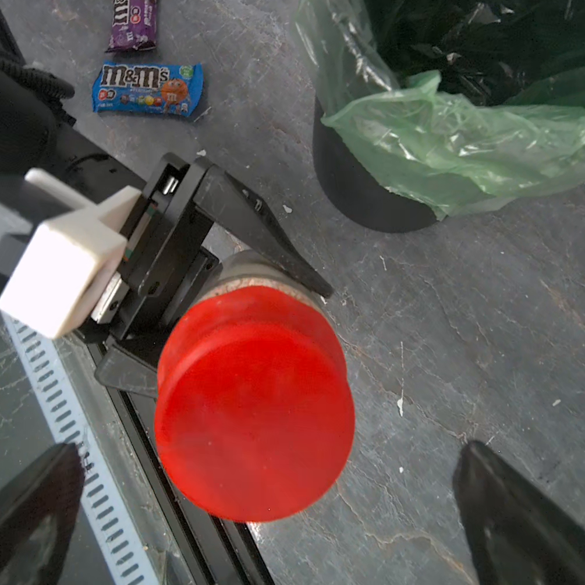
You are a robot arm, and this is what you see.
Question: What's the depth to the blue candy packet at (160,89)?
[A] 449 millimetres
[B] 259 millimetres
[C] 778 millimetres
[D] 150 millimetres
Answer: A

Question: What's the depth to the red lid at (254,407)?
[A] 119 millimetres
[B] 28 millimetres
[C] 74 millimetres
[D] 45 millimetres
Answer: A

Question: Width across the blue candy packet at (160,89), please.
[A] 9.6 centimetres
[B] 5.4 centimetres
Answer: B

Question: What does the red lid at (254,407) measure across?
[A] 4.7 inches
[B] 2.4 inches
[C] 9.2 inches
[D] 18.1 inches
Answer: B

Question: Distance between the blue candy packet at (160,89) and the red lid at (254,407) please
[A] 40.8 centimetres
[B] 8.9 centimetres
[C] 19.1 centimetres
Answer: A

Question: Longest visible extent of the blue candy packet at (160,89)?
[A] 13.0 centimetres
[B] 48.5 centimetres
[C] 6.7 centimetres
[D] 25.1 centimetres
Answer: A

